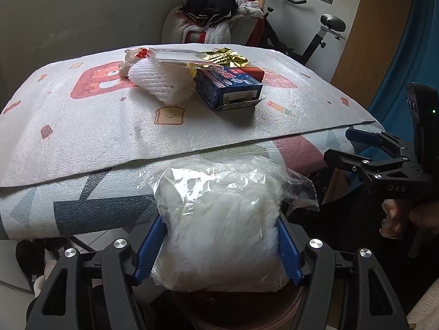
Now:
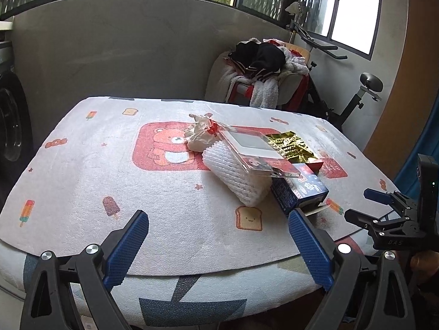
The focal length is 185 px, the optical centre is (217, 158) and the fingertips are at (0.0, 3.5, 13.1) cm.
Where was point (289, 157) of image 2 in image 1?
[219, 63]
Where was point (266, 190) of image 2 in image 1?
[188, 89]
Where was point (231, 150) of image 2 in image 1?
[151, 59]
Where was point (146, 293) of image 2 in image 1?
[59, 195]
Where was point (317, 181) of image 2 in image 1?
[249, 78]
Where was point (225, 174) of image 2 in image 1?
[145, 80]
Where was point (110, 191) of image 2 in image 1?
[48, 121]
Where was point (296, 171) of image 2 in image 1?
[222, 69]
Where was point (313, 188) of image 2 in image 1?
[242, 82]
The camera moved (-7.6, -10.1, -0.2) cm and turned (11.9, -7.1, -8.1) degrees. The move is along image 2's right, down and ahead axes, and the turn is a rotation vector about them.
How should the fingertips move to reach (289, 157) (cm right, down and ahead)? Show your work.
Match in image 1: (219, 63)
Lens distortion: too large to triangulate
Depth: about 34.0 cm
Right of the camera: about 14.0 cm
Down from the camera: about -0.2 cm
Offset = (right, down, depth) - fingertips = (14.0, -0.2, 34.0) - (0.0, 3.5, 13.1) = (14.0, -3.7, 20.9) cm
Between the fingers? no
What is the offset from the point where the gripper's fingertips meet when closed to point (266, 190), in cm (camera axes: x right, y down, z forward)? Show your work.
Match in image 1: (188, 89)
Lens distortion: too large to triangulate
Depth: about 28.0 cm
Right of the camera: about 7.7 cm
Down from the camera: about 5.0 cm
Offset = (right, down, depth) - fingertips = (7.7, 5.0, 28.0) - (0.0, 3.5, 13.1) = (7.7, 1.5, 14.9) cm
Between the fingers? no
